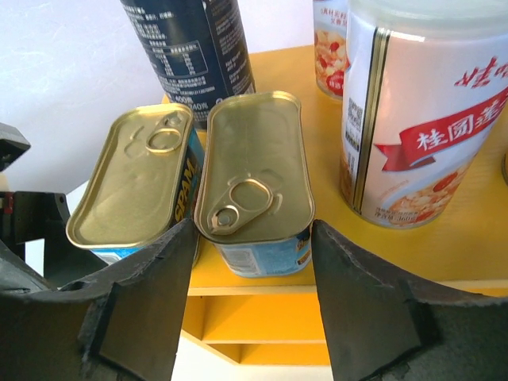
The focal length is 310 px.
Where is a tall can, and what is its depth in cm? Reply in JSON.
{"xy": [193, 39], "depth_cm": 19.1}
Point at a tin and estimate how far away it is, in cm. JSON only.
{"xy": [255, 208], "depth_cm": 14.6}
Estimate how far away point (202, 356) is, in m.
0.478
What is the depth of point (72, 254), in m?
0.323
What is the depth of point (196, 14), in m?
0.181
